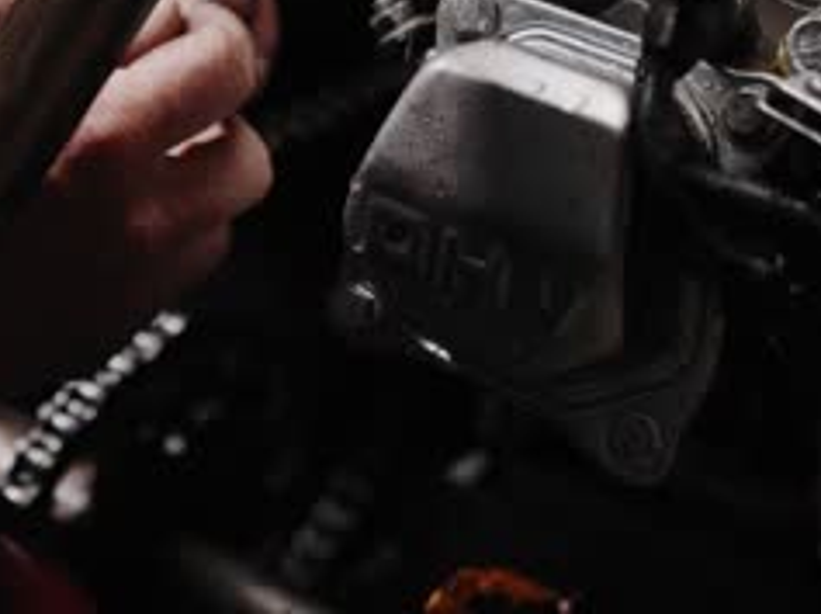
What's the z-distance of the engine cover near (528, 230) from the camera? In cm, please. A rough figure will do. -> 63 cm from the camera.
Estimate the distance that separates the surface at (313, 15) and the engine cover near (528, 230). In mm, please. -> Close to 209 mm.
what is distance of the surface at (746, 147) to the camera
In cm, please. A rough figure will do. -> I'd say 62 cm.
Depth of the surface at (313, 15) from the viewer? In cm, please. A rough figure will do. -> I'd estimate 83 cm.
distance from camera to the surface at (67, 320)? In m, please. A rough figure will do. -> Close to 0.70 m.
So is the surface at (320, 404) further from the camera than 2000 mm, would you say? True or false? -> false
